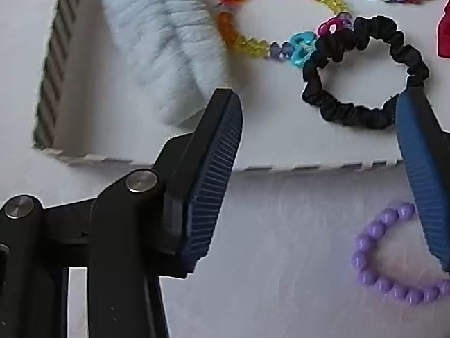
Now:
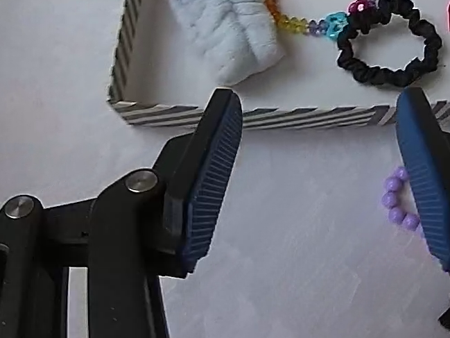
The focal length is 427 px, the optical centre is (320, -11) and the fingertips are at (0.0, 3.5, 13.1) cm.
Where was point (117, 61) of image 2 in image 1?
[43, 97]
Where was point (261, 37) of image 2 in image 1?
[209, 72]
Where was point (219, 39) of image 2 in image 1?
[159, 72]
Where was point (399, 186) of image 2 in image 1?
[371, 246]
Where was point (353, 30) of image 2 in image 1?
[322, 58]
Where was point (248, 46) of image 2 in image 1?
[193, 82]
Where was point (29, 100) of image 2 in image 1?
out of view
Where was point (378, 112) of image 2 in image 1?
[348, 168]
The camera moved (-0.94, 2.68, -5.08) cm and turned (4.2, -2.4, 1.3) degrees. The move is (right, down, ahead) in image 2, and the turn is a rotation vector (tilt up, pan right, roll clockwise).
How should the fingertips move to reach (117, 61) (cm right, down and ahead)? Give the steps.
Same point in image 1: (43, 97)
Lens distortion: too large to triangulate
Estimated depth ≈ 22.2 cm
Right of the camera ≈ -11.6 cm
Down from the camera ≈ 4.1 cm
Offset = (right, down, depth) - fingertips = (-11.6, 4.1, 22.2) - (0.0, 3.5, 13.1) = (-11.6, 0.6, 9.1) cm
Would the fingertips close on that exact spot? no
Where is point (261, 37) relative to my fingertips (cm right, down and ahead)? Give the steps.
Same point in image 1: (209, 72)
Lens distortion: small
Corrected for the turn = (209, 72) rotated by (-4.2, 2.4, -1.3) degrees = (228, 106)
Shift in y = 106 - 37 = 69 px
Pixels from centre = 106 - (-11) = 117 px
Depth = (focal length · move down - pixels from centre · move ahead) / shift = (427 · 2.68 - 117 · (-5.08)) / 69 = (1144.36 - (-594.36)) / 69 = 1738.72 / 69 = 25.2 cm
Right of the camera = (x - centre x) · depth / focal length = (261 - 320) · 25.2 / 427 = -3.5 cm
Down from the camera = (y - centre y) · depth / focal length = (37 - (-11)) · 25.2 / 427 = 2.8 cm
Offset = (right, down, depth) - fingertips = (-3.5, 2.8, 25.2) - (0.0, 3.5, 13.1) = (-3.5, -0.7, 12.1) cm
Would the fingertips close on that exact spot? no
